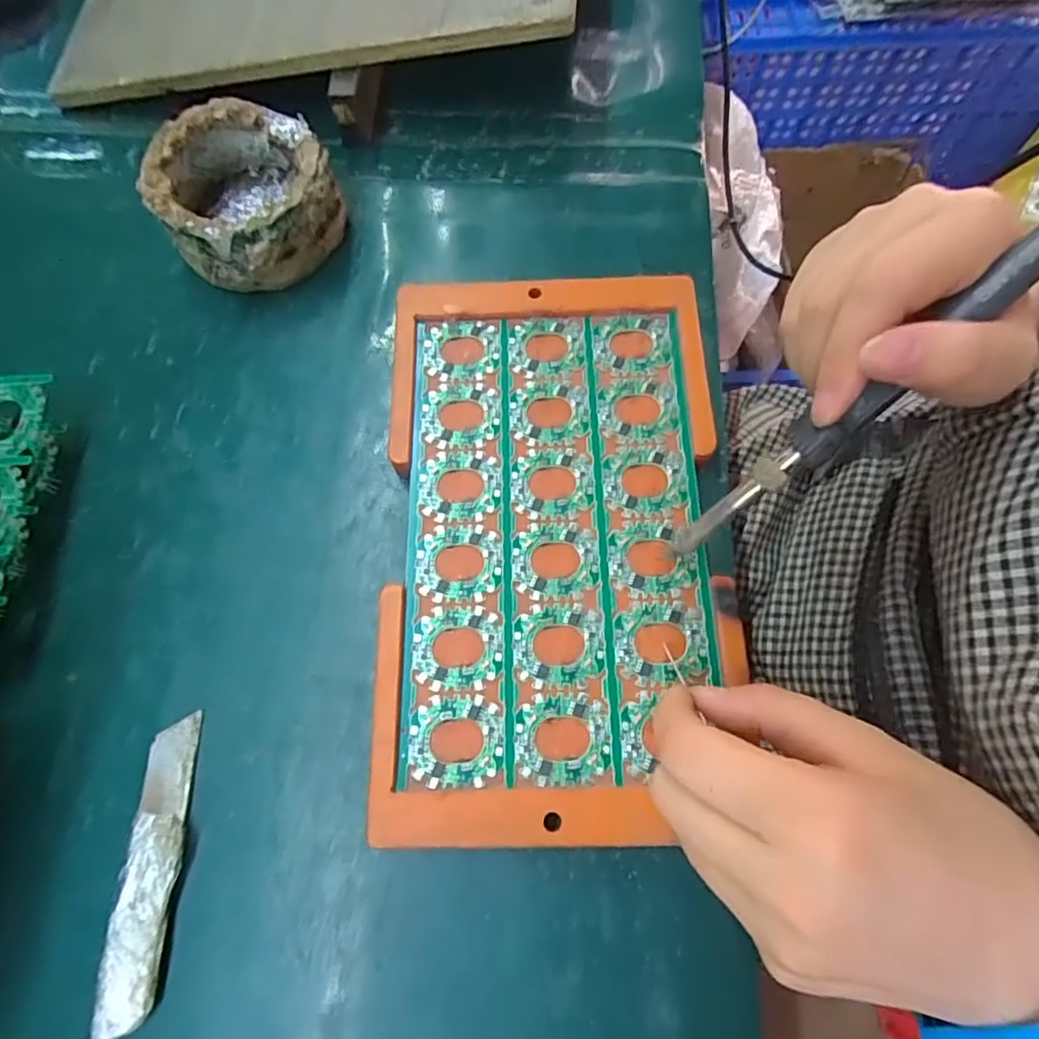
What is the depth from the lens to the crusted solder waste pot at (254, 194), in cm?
30.0
